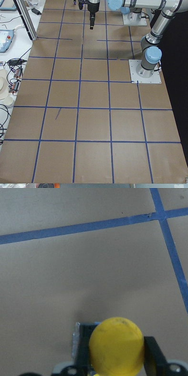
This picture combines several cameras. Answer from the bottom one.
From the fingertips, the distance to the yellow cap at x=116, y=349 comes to 22 mm.
